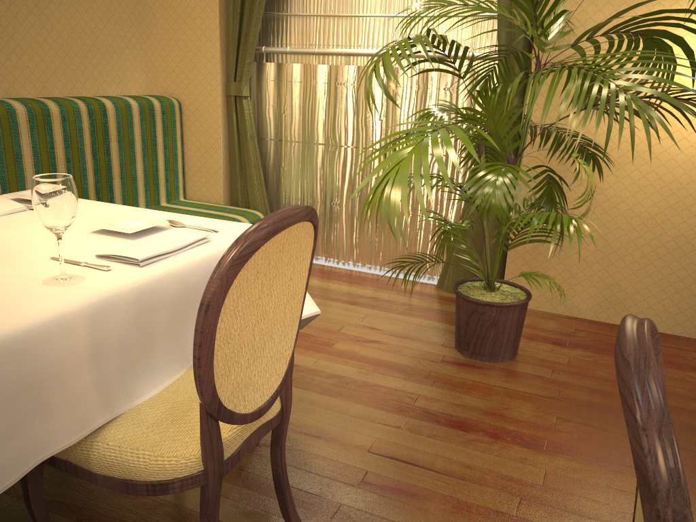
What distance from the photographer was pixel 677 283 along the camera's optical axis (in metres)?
3.02

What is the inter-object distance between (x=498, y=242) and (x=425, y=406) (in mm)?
747

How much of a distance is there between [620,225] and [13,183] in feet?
9.82

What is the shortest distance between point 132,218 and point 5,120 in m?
1.51

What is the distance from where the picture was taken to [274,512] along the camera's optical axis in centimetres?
173

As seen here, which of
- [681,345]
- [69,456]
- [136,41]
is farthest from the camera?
[136,41]

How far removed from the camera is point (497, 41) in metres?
3.12

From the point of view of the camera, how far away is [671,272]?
3.01 metres

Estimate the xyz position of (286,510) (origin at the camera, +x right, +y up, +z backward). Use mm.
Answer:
(-162, -656, -1587)

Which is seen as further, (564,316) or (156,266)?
(564,316)

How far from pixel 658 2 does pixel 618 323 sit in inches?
61.9

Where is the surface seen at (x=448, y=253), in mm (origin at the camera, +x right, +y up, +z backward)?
(527, 41, -3169)

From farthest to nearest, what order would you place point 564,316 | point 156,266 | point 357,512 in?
point 564,316, point 357,512, point 156,266

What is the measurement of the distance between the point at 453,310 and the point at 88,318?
234 centimetres

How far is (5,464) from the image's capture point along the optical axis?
3.47ft

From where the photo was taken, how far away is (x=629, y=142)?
294cm

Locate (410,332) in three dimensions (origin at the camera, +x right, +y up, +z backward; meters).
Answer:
(0.31, -0.35, -2.98)

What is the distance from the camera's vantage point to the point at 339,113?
370 centimetres

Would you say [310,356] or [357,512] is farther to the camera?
[310,356]

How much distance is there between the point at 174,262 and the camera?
58.0 inches

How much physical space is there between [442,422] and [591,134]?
1.69 metres

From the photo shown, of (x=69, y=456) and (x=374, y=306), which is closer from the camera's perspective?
(x=69, y=456)

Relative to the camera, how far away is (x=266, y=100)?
3885 mm
